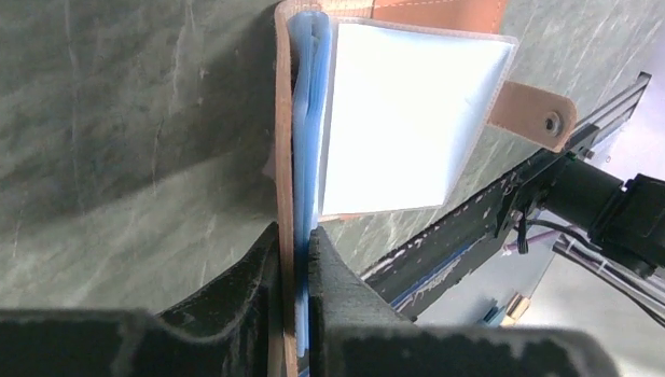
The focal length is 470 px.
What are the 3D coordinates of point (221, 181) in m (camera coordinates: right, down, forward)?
(-0.041, -0.003, 0.172)

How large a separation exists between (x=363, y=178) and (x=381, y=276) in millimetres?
172

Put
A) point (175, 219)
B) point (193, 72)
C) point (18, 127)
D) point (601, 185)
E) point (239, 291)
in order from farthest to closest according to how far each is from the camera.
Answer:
point (601, 185) → point (175, 219) → point (193, 72) → point (18, 127) → point (239, 291)

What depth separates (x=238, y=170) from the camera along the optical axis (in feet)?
0.575

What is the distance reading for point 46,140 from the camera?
0.119m

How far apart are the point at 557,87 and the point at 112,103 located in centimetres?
37.0

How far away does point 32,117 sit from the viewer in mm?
113

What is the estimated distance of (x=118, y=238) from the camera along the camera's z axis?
152 mm

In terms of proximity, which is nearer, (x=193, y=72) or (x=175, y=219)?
(x=193, y=72)

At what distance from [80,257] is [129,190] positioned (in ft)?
0.088

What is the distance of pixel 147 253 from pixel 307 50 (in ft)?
0.316

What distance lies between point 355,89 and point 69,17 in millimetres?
83

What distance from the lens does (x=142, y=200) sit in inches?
5.95

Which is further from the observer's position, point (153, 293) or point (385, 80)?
point (153, 293)

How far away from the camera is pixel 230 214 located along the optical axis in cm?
18.5

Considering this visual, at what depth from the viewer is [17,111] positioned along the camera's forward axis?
0.361 feet

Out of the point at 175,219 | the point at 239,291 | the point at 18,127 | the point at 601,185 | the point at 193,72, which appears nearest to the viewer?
the point at 239,291

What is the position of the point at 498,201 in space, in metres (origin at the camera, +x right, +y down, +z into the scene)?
(0.154, 0.012, 0.437)

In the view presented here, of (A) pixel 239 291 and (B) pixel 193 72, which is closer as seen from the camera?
(A) pixel 239 291

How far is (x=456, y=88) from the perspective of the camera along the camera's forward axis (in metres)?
0.160

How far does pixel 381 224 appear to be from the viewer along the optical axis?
28.7cm

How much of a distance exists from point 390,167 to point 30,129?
115 mm

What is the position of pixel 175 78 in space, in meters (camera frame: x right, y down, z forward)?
(-0.047, -0.033, 0.136)
